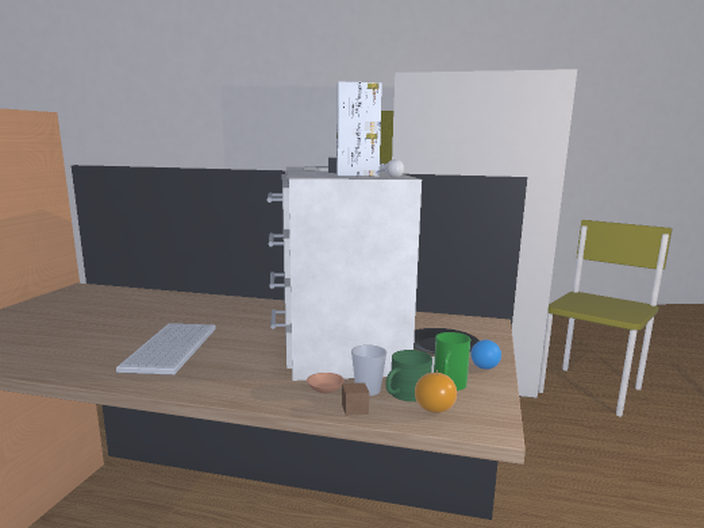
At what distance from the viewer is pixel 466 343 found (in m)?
1.098

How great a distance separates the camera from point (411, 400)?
1060 millimetres

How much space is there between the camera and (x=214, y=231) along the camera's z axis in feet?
5.984

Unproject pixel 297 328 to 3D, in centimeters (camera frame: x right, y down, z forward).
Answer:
(-11.3, 13.6, 112.5)

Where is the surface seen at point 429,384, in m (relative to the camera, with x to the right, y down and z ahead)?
(0.142, 0.223, 0.993)

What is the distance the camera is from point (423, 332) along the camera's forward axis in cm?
142.3

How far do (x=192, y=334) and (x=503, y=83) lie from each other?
180.9cm

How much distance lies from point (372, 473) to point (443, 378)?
102.3 centimetres

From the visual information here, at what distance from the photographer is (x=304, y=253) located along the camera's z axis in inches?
43.04

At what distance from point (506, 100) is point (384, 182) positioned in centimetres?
162.2

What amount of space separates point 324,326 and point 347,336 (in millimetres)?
55

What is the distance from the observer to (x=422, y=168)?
2.620m

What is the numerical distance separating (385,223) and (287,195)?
0.668 feet

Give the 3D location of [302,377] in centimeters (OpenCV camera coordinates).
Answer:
(-10.7, 24.3, 115.0)

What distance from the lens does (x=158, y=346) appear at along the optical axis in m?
1.291

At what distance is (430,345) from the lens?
4.457ft

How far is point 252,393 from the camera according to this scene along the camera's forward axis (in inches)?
42.72
